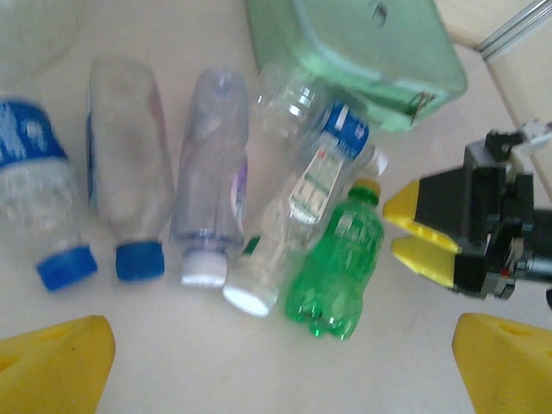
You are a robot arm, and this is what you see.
Placing a thin print of this photo face up on a lightbox and looking down, which side would the mint green case at (384, 53) appear on: right or left?
Right.

With x growing to the right, is centre_x minus the mint green case at (384, 53)'s x less than zero?
Yes.

